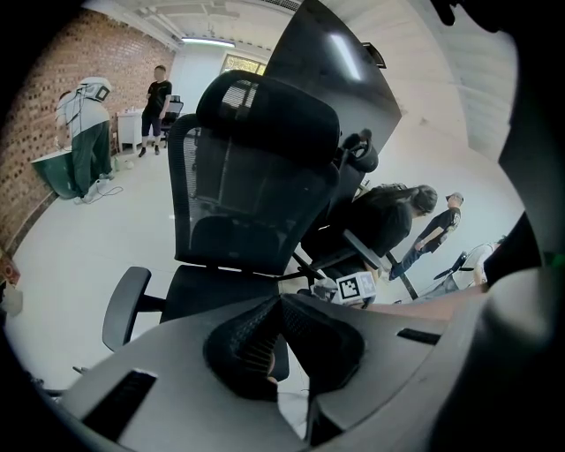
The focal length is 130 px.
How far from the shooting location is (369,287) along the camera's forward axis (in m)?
0.295

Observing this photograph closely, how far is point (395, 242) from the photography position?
0.530 metres

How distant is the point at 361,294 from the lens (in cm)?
28.6

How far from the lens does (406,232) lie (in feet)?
1.634

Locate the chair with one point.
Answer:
(174, 109)

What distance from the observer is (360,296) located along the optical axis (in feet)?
0.935
